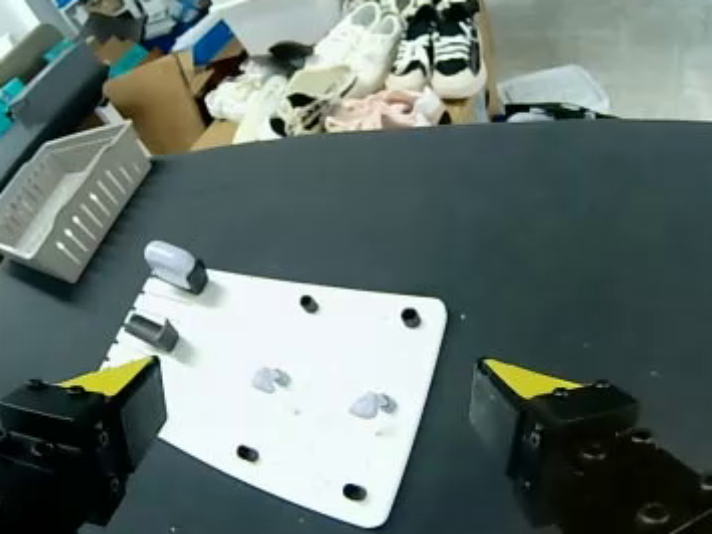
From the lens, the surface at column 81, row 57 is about 1.15 m away.
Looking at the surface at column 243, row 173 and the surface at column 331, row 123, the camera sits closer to the surface at column 243, row 173.
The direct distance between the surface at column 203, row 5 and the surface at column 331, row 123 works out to 3.13 m.
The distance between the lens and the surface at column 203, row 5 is 2.90 m.
